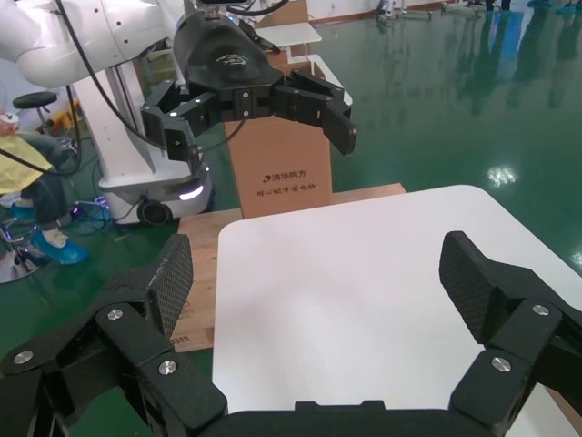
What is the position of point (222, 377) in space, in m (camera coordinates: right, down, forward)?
(-0.089, 0.205, 0.509)

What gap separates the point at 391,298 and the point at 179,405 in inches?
22.42

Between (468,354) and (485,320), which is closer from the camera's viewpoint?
(485,320)

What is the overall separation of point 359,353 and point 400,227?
0.31 m

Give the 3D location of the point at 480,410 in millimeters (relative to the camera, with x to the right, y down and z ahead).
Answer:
(35, 35, 71)

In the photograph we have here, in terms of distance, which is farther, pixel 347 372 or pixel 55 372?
pixel 347 372

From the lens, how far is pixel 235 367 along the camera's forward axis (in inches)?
20.45

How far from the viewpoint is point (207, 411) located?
2.86 inches

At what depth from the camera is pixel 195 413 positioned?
7.3cm

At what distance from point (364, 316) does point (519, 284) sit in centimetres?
48.7

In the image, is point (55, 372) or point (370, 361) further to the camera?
point (370, 361)

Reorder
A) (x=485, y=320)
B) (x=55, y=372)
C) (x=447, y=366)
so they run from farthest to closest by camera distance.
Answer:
(x=447, y=366) → (x=485, y=320) → (x=55, y=372)

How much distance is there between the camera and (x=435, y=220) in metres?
0.77

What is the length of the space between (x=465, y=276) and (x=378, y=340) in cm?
44.2

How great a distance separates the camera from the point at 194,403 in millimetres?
73

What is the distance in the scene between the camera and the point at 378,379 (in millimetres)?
492

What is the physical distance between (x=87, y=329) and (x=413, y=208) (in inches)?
30.43

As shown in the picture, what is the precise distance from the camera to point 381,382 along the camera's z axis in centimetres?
48.8

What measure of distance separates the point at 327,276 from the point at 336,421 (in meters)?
0.59

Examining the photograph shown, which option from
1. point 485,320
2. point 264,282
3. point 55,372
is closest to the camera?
point 55,372

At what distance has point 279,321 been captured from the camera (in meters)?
0.58

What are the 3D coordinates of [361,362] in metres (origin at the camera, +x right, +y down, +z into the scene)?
(0.092, 0.188, 0.514)

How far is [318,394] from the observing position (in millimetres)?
480
